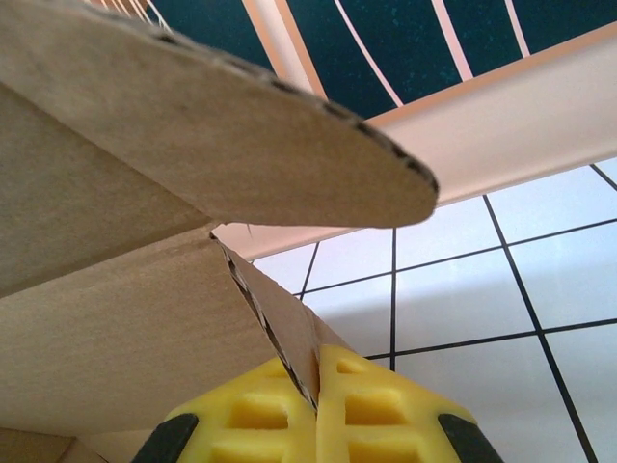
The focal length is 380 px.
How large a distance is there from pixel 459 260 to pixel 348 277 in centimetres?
10.9

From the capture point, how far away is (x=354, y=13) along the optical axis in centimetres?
37.9

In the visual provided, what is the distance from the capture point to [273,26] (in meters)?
0.40

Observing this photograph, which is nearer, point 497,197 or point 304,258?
point 497,197

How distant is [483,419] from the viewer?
0.22 m

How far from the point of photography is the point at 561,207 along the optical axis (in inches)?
13.28

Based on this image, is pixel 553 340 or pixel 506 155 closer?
pixel 553 340

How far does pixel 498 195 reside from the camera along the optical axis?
395 mm

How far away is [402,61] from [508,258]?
22.6 cm

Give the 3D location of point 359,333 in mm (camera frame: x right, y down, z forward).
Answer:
(43, 82, 320)

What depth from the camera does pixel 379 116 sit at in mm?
427

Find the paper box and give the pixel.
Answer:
(116, 327)

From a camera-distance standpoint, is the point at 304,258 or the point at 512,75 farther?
the point at 304,258

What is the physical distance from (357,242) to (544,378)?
0.25 m

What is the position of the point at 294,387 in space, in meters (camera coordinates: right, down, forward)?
(-0.003, 0.029, 0.073)

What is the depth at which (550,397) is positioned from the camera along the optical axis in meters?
0.21

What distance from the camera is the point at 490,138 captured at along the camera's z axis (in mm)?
414

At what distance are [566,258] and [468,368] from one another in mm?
121
